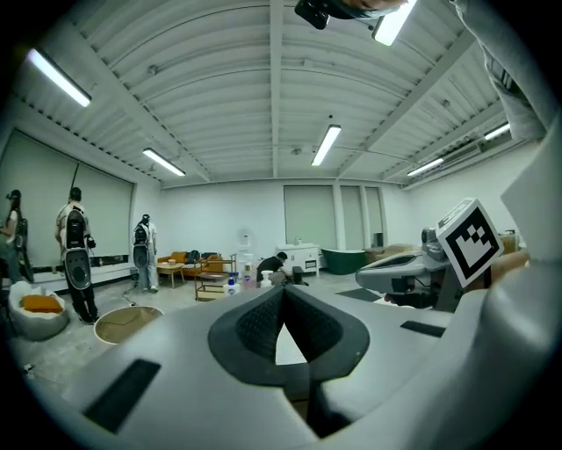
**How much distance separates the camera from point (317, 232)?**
3.885 metres

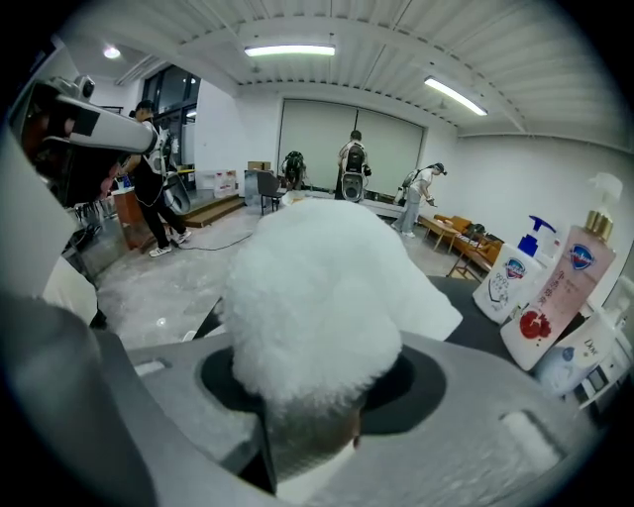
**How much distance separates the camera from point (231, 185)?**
3.191 metres

